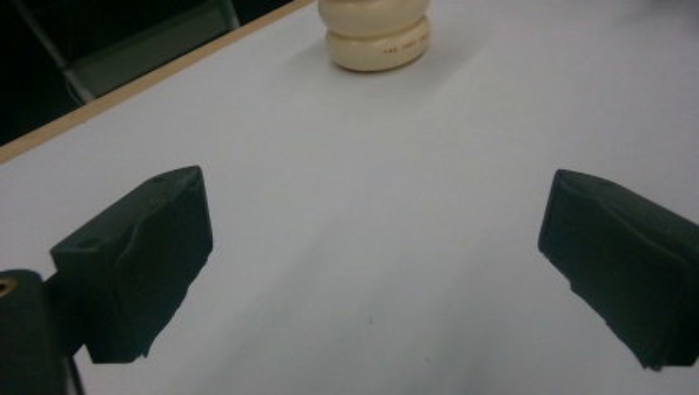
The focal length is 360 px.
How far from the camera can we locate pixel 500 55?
0.329 meters

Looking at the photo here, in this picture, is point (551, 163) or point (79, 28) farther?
point (79, 28)

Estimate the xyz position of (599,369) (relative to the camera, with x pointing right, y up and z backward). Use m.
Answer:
(0.099, -0.068, -0.141)

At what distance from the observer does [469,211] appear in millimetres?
207

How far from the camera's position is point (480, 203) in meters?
0.210

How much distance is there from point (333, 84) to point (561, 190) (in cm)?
28.6

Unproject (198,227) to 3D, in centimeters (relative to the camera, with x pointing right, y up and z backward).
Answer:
(-3.6, -0.7, -8.4)

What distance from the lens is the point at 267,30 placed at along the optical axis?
1.561ft

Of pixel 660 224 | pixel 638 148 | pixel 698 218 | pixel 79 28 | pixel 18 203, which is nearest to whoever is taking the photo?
pixel 660 224

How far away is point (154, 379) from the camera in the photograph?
16.6 cm

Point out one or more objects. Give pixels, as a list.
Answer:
- lowest ring (404, 48)

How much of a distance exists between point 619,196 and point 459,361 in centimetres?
10.6

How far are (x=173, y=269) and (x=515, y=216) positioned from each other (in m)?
0.179

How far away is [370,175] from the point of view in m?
0.241

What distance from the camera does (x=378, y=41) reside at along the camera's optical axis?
31.6 centimetres

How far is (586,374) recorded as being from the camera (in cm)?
14.0

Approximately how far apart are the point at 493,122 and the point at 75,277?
26.2 cm

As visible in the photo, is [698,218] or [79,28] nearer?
[698,218]
